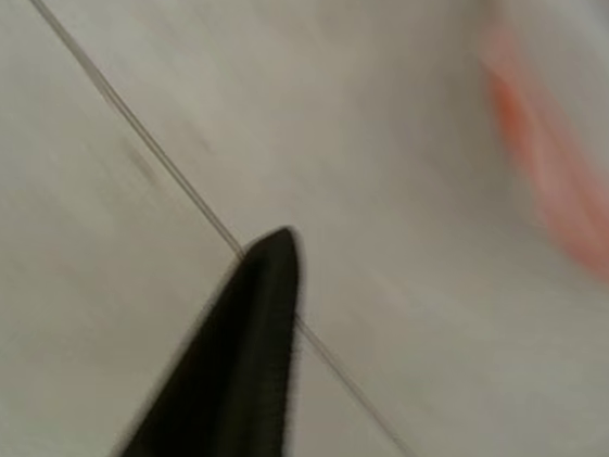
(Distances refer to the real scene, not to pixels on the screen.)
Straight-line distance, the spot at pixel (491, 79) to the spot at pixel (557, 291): 90 millimetres.
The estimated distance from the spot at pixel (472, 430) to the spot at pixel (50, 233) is 186 millimetres.
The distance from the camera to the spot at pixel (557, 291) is 280 millimetres.
